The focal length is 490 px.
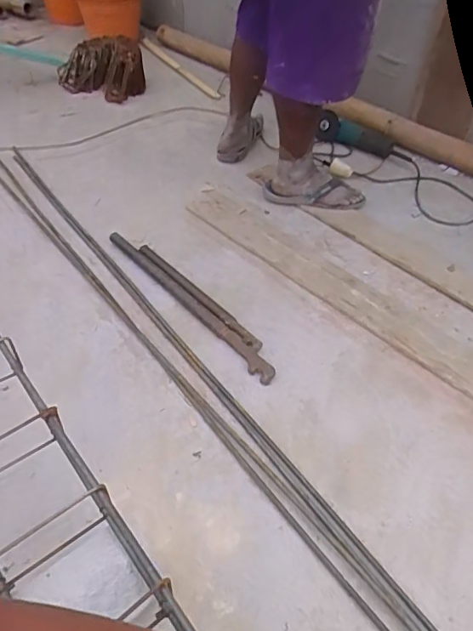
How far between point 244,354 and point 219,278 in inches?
10.46

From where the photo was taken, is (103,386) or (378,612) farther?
(103,386)

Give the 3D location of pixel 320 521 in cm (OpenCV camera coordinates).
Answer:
(13.0, 31.9, 76.0)

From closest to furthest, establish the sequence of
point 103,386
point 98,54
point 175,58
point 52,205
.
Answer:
point 103,386 → point 52,205 → point 98,54 → point 175,58

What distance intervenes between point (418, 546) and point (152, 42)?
2340mm

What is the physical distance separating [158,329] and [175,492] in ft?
1.260

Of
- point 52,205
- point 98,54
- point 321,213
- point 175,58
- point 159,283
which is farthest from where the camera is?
point 175,58

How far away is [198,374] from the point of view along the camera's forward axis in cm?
94.5

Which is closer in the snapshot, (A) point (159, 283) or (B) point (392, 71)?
(A) point (159, 283)

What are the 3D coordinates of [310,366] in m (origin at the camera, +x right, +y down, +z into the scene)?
(0.148, 0.103, 0.986)

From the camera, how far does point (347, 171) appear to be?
1528 mm

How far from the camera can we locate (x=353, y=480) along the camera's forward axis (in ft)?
2.686

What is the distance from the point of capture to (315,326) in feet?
3.541

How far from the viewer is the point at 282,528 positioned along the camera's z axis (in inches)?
29.59

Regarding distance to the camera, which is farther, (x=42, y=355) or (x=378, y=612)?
(x=42, y=355)

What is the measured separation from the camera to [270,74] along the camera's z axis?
3.667ft

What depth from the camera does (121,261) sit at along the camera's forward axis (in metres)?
1.246

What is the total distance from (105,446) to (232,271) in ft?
1.740

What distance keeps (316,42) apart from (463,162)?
0.794m

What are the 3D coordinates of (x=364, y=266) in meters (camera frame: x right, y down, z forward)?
(0.324, -0.124, 1.243)

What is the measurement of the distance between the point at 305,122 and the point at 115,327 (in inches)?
27.95

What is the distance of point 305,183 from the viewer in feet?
4.673

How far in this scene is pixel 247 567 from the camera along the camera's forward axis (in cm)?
71.3
